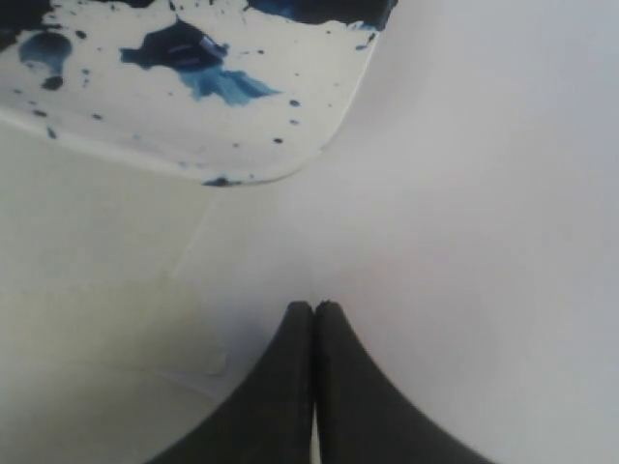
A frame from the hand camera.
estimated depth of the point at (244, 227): 129 mm
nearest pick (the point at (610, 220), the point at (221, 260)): the point at (221, 260)
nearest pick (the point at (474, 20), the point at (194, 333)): the point at (194, 333)
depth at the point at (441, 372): 152 mm
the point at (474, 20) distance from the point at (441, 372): 147 mm
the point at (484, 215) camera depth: 180 mm
